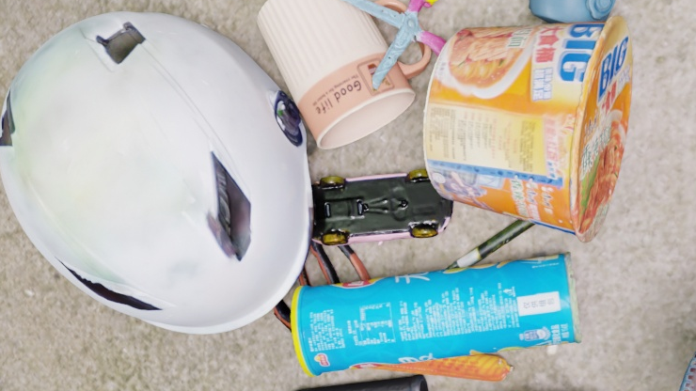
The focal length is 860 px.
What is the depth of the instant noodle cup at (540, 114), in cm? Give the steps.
Opposite edges: (580, 23), (580, 240)
Actual size across the line of sight ≈ 15.1 cm
Apparent size = 240 - 23 = 217 px
Distance from the camera = focal length * actual size / apparent size = 860 * 15.1 / 217 = 59.8 cm
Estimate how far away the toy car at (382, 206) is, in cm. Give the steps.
Opposite edges: (313, 214), (453, 203)
Actual size across the line of sight ≈ 11.1 cm
Apparent size = sqrt((453 - 313)^2 + (214 - 203)^2) = 140 px
Distance from the camera = focal length * actual size / apparent size = 860 * 11.1 / 140 = 68.2 cm
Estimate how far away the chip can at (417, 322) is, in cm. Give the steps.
Opposite edges: (291, 333), (575, 298)
Actual size across the line of sight ≈ 21.7 cm
Apparent size = sqrt((575 - 291)^2 + (333 - 298)^2) = 286 px
Distance from the camera = focal length * actual size / apparent size = 860 * 21.7 / 286 = 65.3 cm
